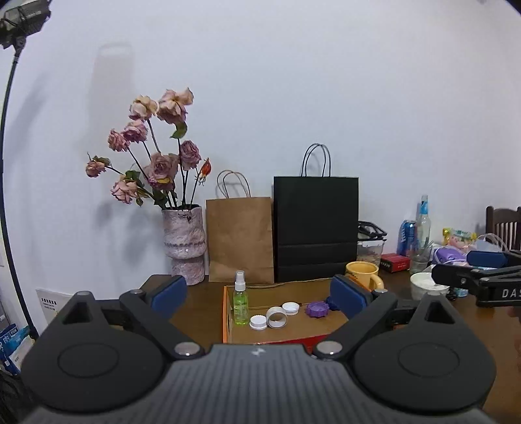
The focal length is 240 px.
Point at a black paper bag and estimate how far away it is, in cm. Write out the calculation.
Location: (315, 228)
Endpoints: (273, 212), (358, 212)
Span in the image = 358 - 273 = 85 px
Physical span ≈ 26.0 cm
Distance = focal length · physical span / span in the image = 240 · 26.0 / 85 = 73.4 cm
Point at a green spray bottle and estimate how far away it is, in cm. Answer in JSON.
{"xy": [240, 304], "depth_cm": 50.4}
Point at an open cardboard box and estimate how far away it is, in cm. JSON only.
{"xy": [293, 287], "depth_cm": 59.1}
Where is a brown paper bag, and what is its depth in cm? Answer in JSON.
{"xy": [240, 239], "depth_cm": 74.9}
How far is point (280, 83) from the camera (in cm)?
73.8
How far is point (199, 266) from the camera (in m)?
0.74
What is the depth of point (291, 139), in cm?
77.3
